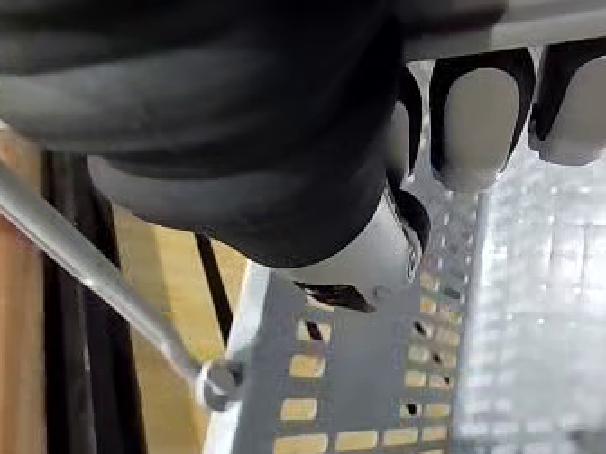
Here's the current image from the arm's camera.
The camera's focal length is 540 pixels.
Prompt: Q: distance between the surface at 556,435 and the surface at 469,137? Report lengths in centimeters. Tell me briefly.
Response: I get 24.8 cm.

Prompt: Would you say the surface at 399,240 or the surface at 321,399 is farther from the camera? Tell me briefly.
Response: The surface at 321,399 is more distant.

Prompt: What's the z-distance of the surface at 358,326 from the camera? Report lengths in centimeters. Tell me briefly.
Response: Somewhere near 23.7 cm.

